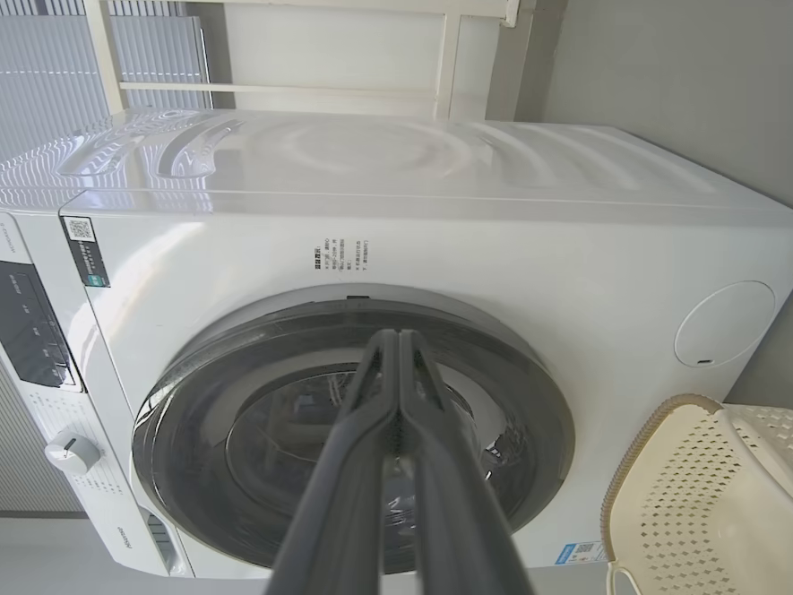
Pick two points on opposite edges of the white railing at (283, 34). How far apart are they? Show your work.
Actual size ≈ 76.0 cm
Edges: (90, 34), (458, 34)
Size in pixels = 458 - 90 = 368 px
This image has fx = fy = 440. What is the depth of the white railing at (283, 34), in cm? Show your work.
Depth = focal length · actual size / size in pixels = 440 · 76.0 / 368 = 90.9 cm
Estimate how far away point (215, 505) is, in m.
0.486
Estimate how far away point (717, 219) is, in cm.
37.5
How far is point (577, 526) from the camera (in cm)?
59.5
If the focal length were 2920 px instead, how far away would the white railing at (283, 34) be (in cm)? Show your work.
Depth = focal length · actual size / size in pixels = 2920 · 76.0 / 368 = 603.0 cm
